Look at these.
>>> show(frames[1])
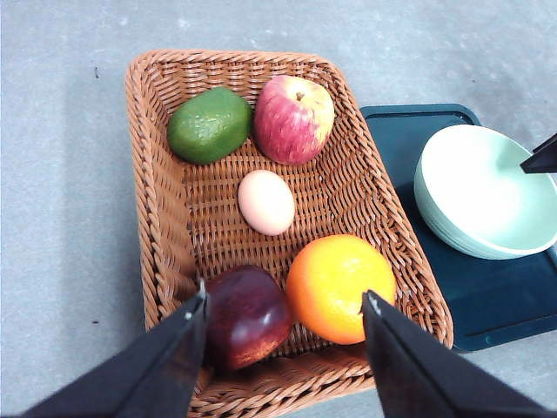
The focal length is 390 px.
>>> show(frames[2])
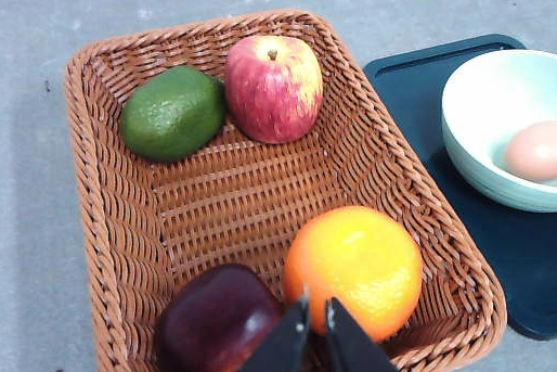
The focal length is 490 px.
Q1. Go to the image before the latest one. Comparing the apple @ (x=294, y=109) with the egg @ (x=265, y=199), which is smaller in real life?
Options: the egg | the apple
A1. the egg

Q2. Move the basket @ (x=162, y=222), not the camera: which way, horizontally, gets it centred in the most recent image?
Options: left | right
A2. right

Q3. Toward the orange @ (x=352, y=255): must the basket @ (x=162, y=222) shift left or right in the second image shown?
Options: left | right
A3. right

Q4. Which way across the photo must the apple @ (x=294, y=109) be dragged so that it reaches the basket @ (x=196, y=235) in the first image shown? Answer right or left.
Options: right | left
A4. left

